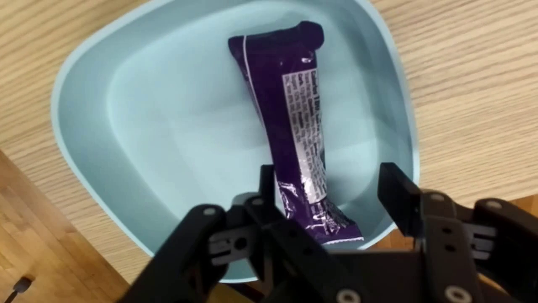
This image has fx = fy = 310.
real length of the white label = 2.8 inches
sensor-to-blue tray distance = 7.6 inches
